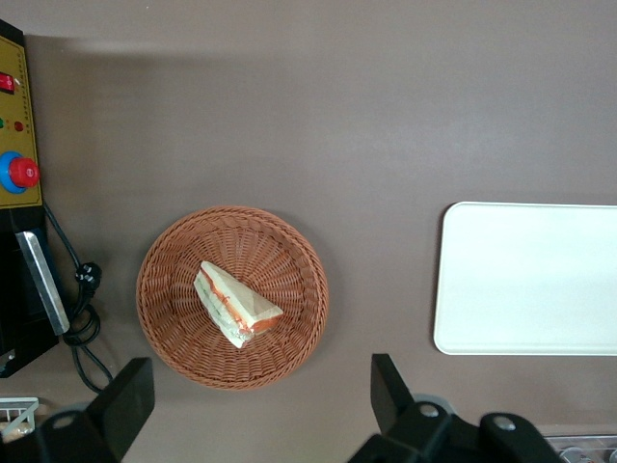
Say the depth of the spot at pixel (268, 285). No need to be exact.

The image puts the spot at pixel (268, 285) at a depth of 613 millimeters.

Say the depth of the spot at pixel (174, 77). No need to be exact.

The image puts the spot at pixel (174, 77) at a depth of 573 millimeters.

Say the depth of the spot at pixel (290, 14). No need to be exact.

The image puts the spot at pixel (290, 14) at a depth of 566 millimeters.

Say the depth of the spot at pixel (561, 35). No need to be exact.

The image puts the spot at pixel (561, 35) at a depth of 583 millimeters.

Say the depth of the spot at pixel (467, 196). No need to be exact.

The image puts the spot at pixel (467, 196) at a depth of 613 millimeters.

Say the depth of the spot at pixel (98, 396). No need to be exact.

The image puts the spot at pixel (98, 396) at a depth of 114 millimeters.

